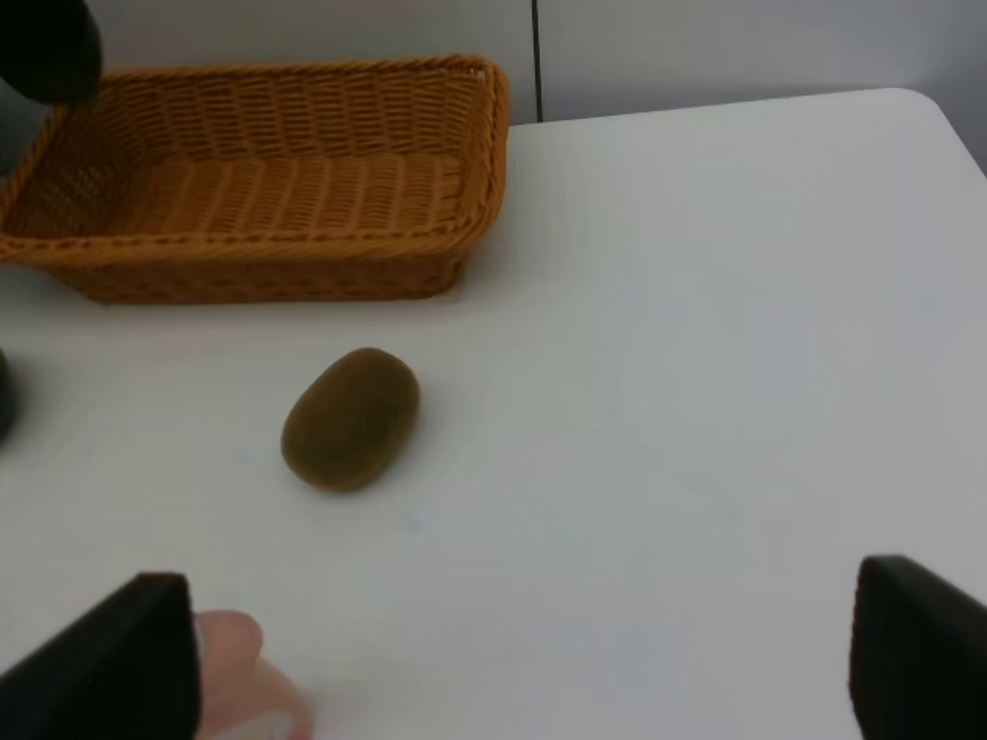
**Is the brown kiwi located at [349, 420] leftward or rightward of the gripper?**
Left.

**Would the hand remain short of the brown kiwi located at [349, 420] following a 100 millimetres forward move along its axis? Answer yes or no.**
Yes.

